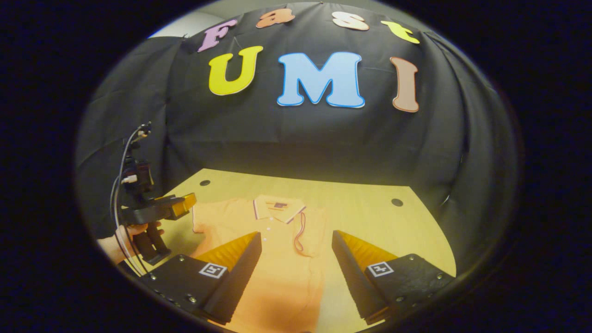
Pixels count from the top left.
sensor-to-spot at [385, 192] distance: 538 millimetres
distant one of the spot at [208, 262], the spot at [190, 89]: the spot at [190, 89]
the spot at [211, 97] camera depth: 574 millimetres
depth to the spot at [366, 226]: 373 millimetres
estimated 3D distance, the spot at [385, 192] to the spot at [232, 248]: 612 millimetres
